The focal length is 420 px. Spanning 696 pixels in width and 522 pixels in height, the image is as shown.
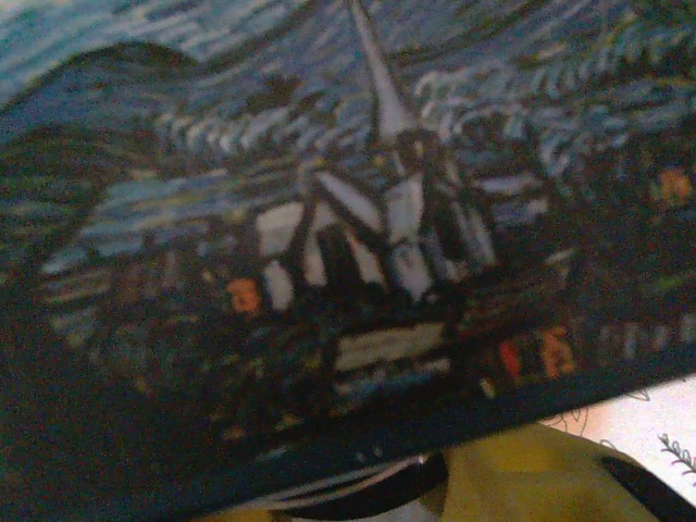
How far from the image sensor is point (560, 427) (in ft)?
0.334

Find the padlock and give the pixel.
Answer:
(370,492)

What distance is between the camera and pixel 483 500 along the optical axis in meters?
0.055

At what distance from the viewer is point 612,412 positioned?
10.3 centimetres

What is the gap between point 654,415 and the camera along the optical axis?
102 mm
